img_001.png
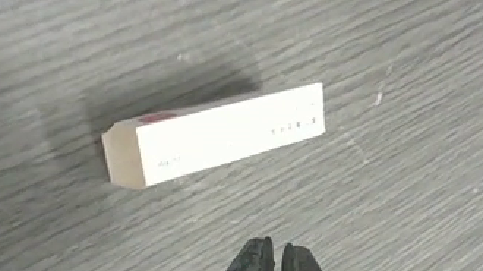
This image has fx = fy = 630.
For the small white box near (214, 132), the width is 1.5cm.
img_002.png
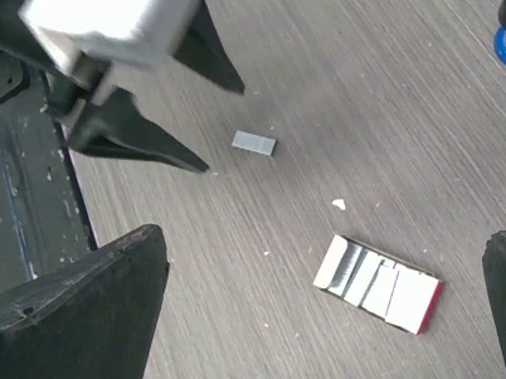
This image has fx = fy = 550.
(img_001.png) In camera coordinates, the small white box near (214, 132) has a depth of 15.7cm.
